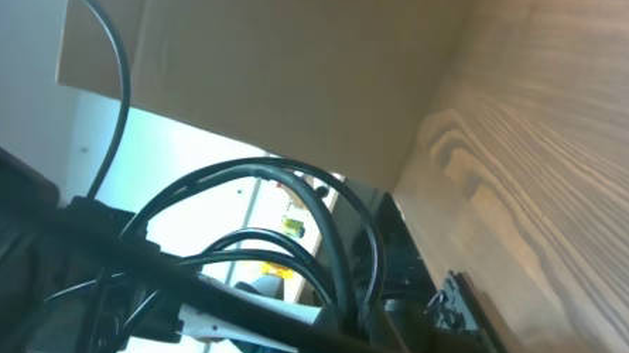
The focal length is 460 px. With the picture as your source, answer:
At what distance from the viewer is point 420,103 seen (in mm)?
942

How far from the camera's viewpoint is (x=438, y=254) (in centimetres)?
71.8

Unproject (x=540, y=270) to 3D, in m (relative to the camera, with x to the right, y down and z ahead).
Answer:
(0.243, 0.101, 0.474)

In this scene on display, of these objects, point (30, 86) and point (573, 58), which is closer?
point (573, 58)

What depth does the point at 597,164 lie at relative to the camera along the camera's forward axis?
17.01 inches

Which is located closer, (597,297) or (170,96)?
(597,297)

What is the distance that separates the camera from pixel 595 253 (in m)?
0.406

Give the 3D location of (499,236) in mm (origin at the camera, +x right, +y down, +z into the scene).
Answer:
(236, 77, 568)

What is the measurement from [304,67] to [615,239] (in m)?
0.676

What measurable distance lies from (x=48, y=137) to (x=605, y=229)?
8.811 feet

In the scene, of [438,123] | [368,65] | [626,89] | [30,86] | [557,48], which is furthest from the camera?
[30,86]

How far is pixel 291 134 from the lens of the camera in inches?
38.77

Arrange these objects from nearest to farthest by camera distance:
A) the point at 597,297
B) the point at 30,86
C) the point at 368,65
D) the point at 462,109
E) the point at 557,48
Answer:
1. the point at 597,297
2. the point at 557,48
3. the point at 462,109
4. the point at 368,65
5. the point at 30,86

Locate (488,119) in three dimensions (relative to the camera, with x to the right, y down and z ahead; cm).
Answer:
(26.7, -8.8, 67.9)

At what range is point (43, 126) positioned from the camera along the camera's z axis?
8.161 ft

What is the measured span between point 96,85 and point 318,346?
1043mm

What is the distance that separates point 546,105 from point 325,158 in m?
0.529

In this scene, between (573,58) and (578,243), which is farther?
(573,58)

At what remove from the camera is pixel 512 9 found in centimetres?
69.6

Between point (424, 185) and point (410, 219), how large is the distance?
7.3cm

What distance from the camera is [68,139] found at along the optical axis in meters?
2.494

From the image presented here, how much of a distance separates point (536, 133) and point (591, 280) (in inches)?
8.17

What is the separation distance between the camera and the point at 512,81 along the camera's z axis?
637mm
